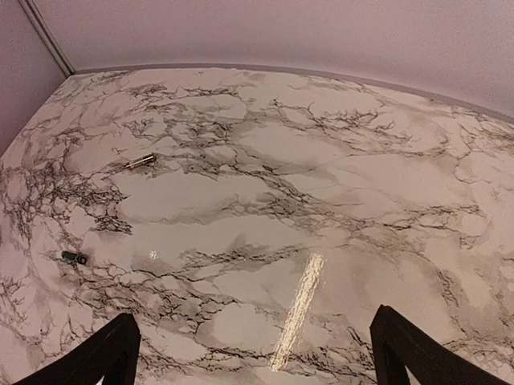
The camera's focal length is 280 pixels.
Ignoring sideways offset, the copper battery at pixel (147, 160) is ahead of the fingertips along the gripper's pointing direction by 279 mm.
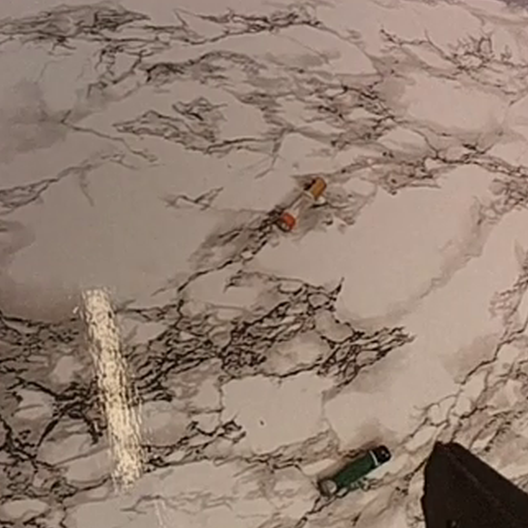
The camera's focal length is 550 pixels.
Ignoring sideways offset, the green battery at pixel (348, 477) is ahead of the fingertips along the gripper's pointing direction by 111 mm.
